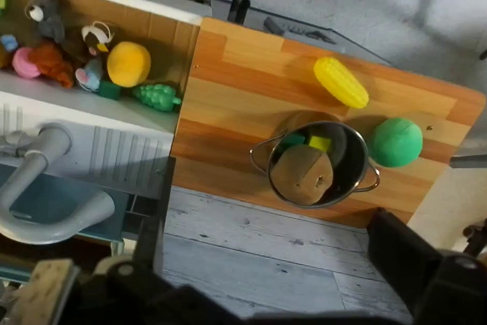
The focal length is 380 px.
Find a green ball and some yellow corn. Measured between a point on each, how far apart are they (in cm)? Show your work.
Green ball: pixel (396, 142), depth ≈ 49.9 cm
Yellow corn: pixel (340, 82), depth ≈ 47.7 cm
Gap across the image ≈ 10.8 cm
Depth gap = 49.9 - 47.7 = 2.2 cm
Total distance = √(gap across the image² + depth gap²) = √(10.8² + 2.2²) = 11.0 cm
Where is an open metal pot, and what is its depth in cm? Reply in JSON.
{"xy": [345, 180], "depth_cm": 53.4}
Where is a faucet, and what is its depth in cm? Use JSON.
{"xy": [50, 231], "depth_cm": 39.1}
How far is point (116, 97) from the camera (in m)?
0.614
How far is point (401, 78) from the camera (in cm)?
51.2
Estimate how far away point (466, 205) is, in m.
1.315
